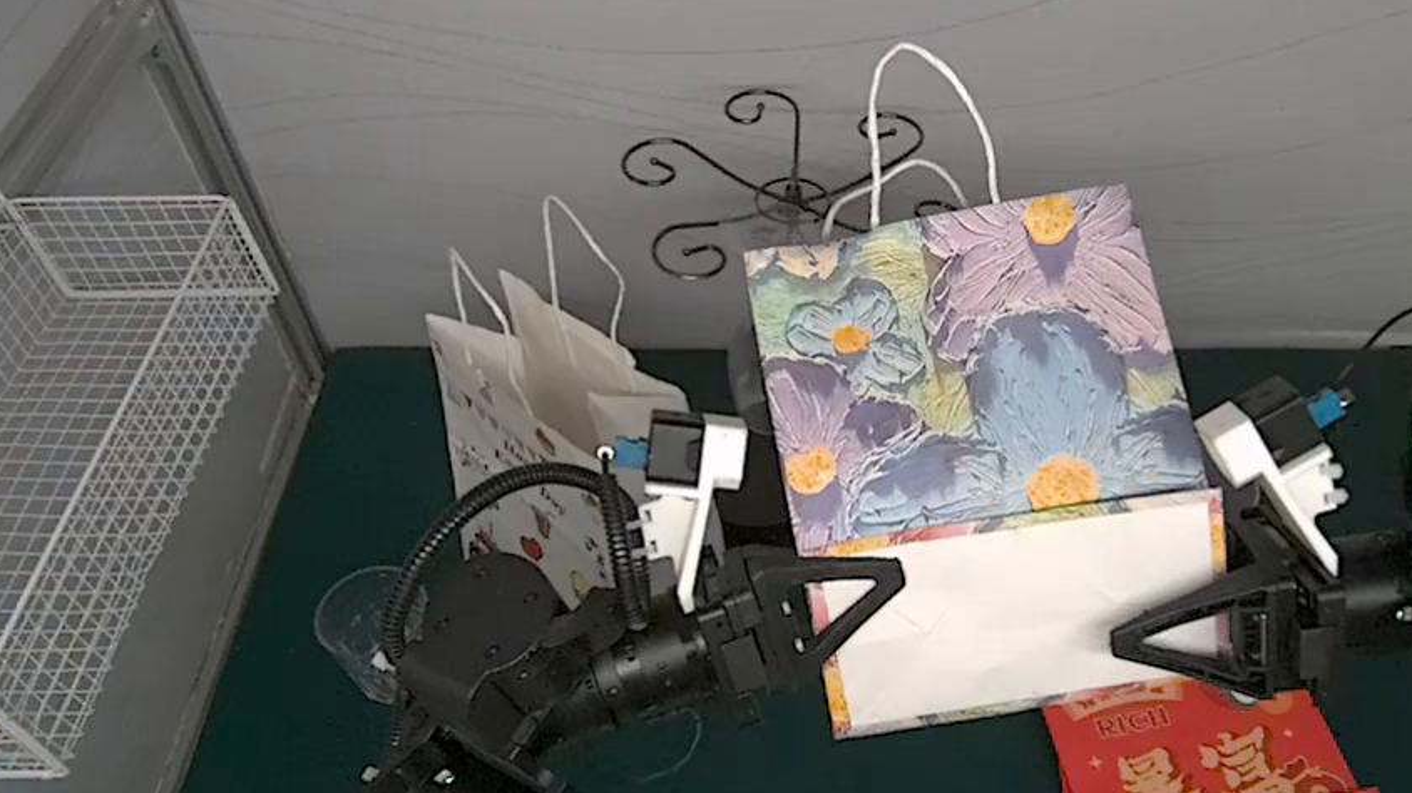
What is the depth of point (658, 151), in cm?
90.5
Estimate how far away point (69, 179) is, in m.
0.840
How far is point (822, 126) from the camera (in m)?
0.942
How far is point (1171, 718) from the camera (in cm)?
96.3
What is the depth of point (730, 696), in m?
0.566
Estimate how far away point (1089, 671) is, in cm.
61.8
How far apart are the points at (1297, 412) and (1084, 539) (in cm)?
11.7
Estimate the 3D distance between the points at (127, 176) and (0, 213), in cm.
22.2
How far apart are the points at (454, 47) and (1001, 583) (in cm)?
69.6
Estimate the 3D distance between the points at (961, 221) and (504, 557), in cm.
28.5
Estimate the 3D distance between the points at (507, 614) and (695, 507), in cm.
10.2
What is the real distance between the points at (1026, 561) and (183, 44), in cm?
82.3
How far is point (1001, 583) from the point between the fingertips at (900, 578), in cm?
5.0
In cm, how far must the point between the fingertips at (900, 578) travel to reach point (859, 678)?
5.6
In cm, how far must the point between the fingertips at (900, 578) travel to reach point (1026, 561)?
6.3
